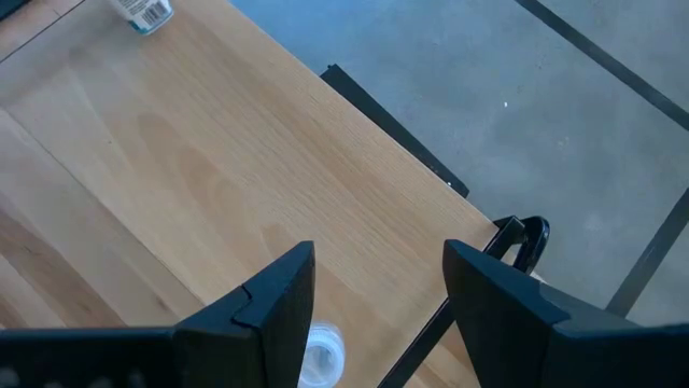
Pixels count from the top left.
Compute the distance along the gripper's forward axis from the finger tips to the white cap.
Around 59 millimetres
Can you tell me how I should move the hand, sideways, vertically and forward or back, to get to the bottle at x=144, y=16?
Left by 176 millimetres, then up by 92 millimetres, then forward by 212 millimetres
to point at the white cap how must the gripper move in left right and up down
Left by 26 millimetres, then down by 101 millimetres
